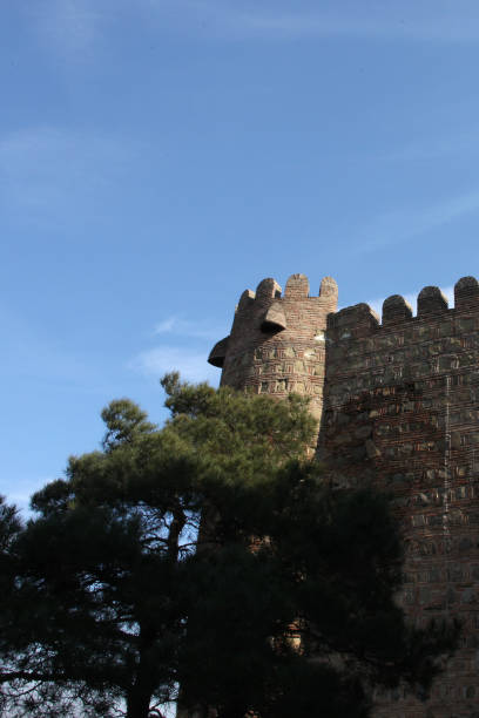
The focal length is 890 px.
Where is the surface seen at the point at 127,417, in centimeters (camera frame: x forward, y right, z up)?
(1191, -151, -78)

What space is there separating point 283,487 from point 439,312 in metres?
3.97

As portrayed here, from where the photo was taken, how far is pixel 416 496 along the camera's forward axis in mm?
10727

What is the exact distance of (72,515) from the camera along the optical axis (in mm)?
8727

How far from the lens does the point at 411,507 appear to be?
420 inches

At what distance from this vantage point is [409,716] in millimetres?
9391

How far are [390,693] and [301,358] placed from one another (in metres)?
4.92

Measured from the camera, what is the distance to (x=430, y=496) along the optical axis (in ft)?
34.8

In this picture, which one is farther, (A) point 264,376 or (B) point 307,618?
(A) point 264,376

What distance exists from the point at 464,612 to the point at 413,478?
1.81 metres

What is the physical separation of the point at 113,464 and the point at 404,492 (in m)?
3.58

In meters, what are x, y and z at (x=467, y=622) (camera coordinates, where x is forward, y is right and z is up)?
(9.55, 2.46, -2.84)

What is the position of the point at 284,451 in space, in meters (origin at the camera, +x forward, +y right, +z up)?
(10.73, 0.55, -1.12)

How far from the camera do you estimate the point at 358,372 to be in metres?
12.3

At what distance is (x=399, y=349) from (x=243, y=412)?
8.55 ft

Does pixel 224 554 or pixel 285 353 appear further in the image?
pixel 285 353

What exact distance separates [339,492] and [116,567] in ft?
10.1

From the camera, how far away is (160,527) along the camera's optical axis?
9.71m

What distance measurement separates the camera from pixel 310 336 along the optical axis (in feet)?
42.8

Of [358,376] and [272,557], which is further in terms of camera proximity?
[358,376]

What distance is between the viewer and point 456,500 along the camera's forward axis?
10.4 metres
